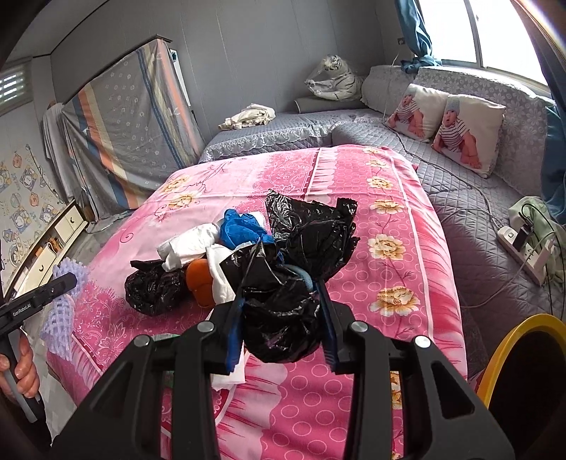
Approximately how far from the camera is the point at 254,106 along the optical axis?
176.8 cm

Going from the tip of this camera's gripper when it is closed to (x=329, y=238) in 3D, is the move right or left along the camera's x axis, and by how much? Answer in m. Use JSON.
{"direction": "right", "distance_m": 0.025}

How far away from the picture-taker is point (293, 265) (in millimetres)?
117

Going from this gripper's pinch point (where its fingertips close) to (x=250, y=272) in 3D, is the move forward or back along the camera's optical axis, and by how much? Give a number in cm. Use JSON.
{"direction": "back", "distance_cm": 1.9}

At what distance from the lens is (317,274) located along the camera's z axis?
0.115m

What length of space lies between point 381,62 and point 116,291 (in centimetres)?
291.0

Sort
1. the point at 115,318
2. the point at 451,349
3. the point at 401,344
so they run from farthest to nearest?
the point at 115,318 → the point at 451,349 → the point at 401,344

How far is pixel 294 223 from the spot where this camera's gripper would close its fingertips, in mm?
43

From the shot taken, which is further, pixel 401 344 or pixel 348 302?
pixel 348 302

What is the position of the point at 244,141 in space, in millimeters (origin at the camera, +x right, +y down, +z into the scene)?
(-269, -620, 1418)

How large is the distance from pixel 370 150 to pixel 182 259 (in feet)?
1.605

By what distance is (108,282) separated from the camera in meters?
0.314

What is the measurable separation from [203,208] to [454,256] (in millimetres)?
631

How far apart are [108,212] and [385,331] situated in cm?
300.7

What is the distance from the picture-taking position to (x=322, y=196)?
38.0cm

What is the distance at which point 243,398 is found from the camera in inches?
6.01

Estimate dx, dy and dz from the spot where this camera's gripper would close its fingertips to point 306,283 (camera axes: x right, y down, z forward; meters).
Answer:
(0.010, -0.010, -0.026)

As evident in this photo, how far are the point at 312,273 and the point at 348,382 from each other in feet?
0.380

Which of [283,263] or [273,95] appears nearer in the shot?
[283,263]

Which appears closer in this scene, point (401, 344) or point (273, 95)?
point (401, 344)

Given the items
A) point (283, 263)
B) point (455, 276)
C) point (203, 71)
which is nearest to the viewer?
point (283, 263)

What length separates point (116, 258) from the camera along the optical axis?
0.379 metres

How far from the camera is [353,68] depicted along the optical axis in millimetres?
1754

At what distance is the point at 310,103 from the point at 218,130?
1.064 m

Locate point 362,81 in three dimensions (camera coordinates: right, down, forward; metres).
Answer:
(0.841, -1.559, 1.788)

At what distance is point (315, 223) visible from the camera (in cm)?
12.7

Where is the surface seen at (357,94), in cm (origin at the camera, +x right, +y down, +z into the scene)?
(77.2, -140.2, 184.1)
